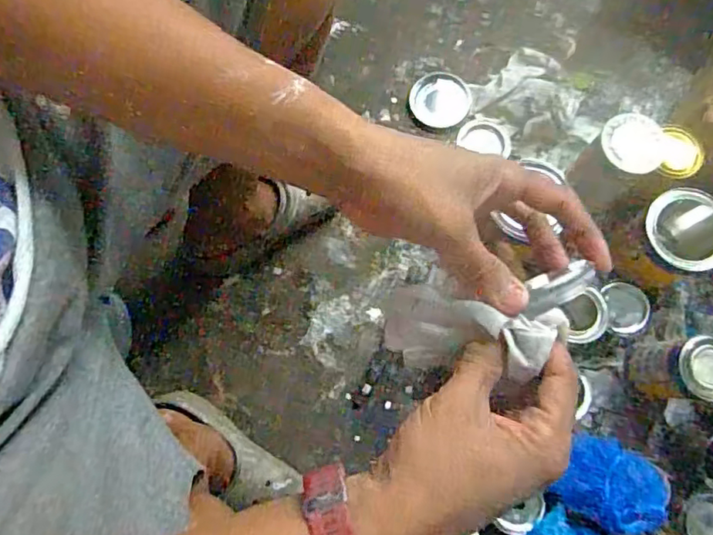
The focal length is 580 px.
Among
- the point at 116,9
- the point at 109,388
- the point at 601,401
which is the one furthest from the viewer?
the point at 601,401

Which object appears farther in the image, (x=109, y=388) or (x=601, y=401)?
(x=601, y=401)

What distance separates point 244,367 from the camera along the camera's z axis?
0.793 m

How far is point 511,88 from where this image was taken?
0.861 m

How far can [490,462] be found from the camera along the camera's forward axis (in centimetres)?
29.3

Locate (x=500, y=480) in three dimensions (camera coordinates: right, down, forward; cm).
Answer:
(7.2, 10.7, 29.0)

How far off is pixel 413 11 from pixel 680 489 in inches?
30.56

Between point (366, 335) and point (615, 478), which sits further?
point (366, 335)

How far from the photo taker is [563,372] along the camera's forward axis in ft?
1.047

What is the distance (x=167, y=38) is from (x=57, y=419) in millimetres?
273

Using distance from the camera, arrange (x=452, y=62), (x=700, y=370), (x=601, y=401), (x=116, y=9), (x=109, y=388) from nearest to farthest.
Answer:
1. (x=116, y=9)
2. (x=109, y=388)
3. (x=700, y=370)
4. (x=601, y=401)
5. (x=452, y=62)

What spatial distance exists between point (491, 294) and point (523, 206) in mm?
77

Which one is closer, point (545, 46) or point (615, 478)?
point (615, 478)

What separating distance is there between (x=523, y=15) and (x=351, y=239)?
468mm

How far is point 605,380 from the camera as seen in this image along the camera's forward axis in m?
0.781

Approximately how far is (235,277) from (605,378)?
0.525m

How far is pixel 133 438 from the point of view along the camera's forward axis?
0.444 m

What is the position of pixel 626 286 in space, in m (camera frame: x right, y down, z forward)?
(0.344, 0.025, 0.728)

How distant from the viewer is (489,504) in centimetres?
28.8

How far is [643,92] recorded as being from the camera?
0.880 m

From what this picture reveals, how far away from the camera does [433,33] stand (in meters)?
0.910

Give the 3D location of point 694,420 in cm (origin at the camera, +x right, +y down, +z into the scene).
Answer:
(42.4, 19.1, 71.6)

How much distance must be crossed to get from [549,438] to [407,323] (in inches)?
4.28
